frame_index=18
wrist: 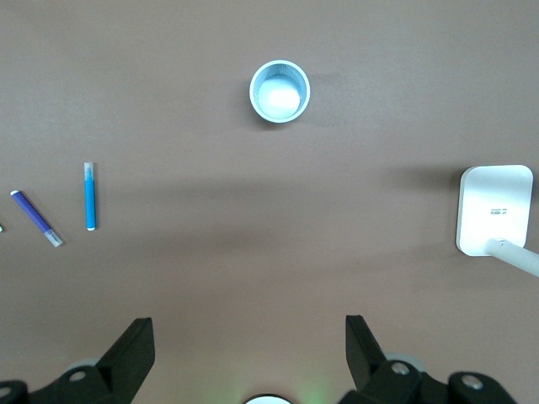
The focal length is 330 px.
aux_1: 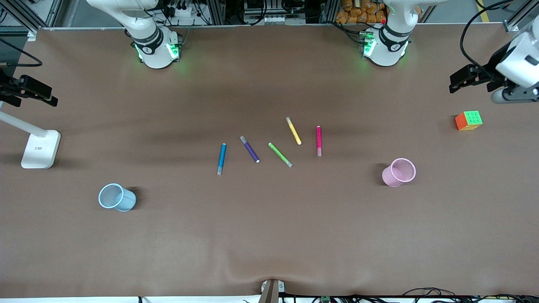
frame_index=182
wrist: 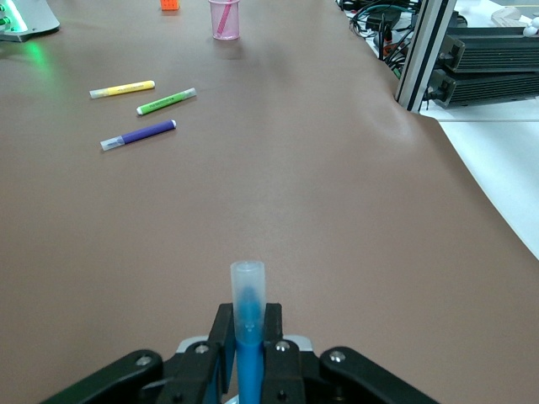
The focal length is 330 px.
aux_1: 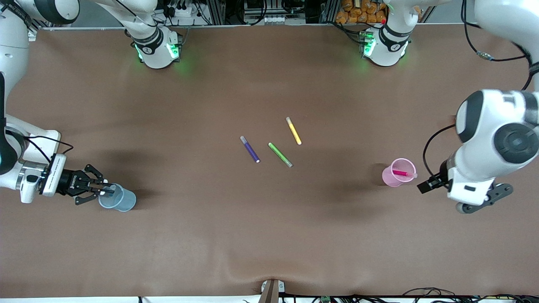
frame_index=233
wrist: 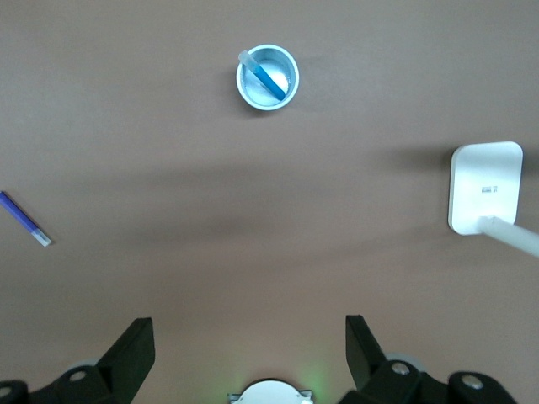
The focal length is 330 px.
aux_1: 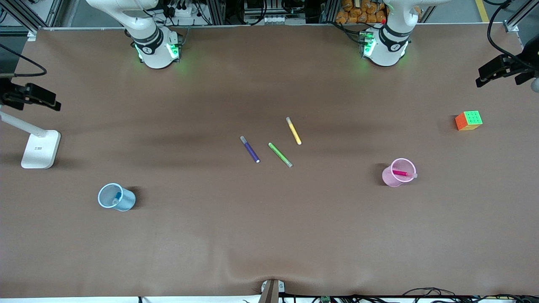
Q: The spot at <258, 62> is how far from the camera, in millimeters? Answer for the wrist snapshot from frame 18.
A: 566 millimeters
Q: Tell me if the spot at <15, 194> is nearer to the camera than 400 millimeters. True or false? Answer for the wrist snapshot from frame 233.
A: False
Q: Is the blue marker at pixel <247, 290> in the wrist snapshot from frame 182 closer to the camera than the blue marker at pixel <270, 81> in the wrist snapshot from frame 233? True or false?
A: True
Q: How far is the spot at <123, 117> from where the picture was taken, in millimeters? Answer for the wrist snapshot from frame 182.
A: 619 millimeters
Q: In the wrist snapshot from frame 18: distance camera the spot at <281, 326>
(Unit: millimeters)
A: 667 millimeters
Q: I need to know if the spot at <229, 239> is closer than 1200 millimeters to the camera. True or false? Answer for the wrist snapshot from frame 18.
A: True
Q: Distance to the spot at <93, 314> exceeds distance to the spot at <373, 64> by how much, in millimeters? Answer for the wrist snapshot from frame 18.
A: 119 millimeters
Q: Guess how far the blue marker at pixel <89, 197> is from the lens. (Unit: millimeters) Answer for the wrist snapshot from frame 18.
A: 616 millimeters
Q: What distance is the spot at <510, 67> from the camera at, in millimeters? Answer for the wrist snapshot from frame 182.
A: 663 millimeters
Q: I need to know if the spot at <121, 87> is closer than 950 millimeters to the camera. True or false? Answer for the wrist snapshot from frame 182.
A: True
